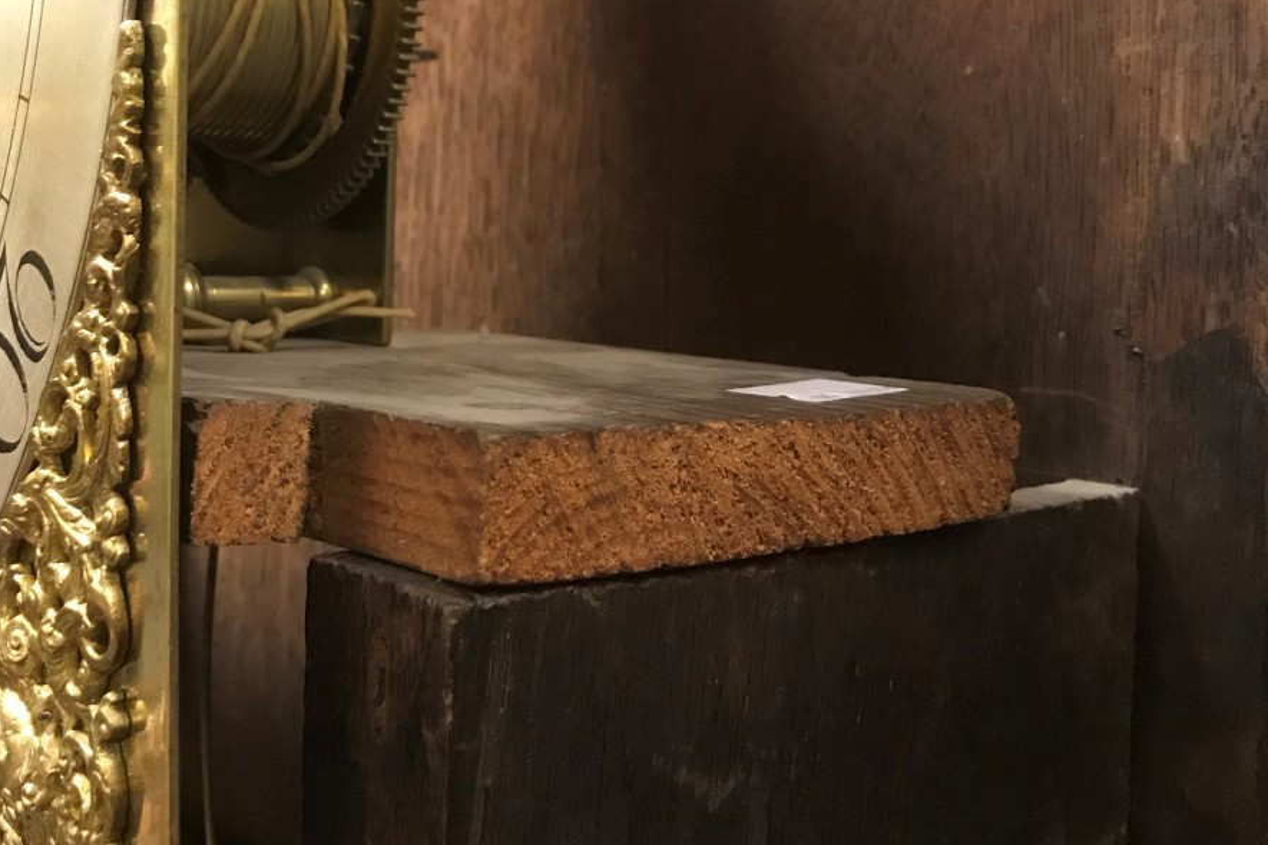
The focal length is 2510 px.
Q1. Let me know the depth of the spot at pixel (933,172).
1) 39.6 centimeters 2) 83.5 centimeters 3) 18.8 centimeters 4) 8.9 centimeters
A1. 1

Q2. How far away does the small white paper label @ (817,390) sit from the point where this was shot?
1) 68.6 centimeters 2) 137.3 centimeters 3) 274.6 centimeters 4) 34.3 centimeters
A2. 4

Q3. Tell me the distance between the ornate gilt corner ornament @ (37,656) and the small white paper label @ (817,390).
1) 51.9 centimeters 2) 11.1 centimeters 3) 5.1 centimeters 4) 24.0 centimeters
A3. 2

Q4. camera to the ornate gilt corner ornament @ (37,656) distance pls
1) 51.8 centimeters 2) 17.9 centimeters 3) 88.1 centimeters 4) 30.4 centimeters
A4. 4

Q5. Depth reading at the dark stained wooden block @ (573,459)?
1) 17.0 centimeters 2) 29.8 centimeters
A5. 2

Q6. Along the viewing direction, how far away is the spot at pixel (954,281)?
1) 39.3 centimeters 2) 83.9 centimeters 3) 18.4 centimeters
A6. 1

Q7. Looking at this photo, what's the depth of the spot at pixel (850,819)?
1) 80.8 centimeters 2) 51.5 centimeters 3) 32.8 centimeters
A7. 3

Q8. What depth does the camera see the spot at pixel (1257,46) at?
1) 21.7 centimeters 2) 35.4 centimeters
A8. 2

